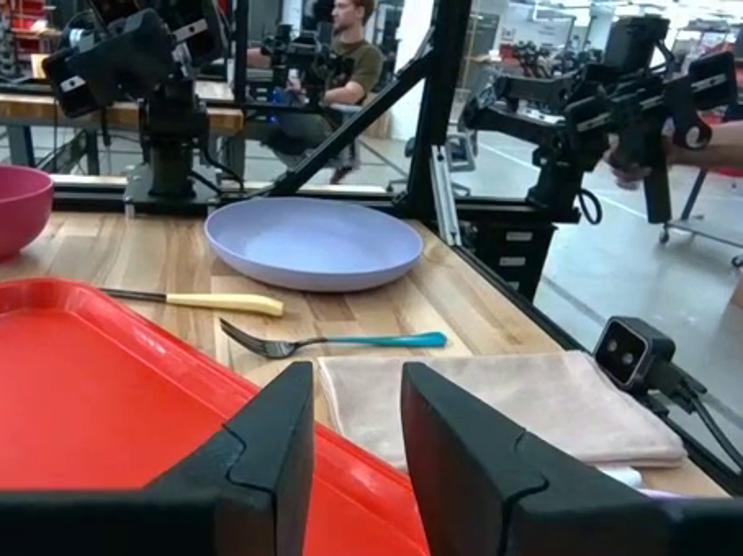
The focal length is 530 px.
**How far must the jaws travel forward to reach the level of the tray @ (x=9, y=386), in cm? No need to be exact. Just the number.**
23

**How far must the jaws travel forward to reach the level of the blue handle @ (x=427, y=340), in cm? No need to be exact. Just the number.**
34

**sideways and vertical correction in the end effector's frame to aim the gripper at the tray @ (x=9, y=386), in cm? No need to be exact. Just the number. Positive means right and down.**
-23, 13

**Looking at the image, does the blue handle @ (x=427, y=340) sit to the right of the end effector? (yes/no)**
Yes

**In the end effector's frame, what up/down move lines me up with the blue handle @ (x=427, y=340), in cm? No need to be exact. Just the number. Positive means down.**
14

